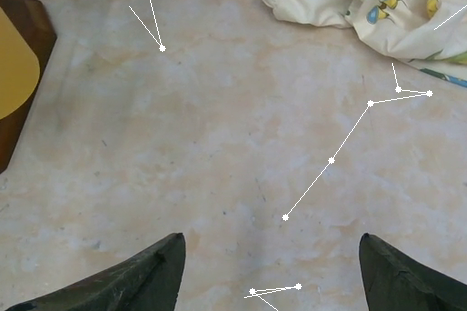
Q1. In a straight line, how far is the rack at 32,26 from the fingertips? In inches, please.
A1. 14.3 inches

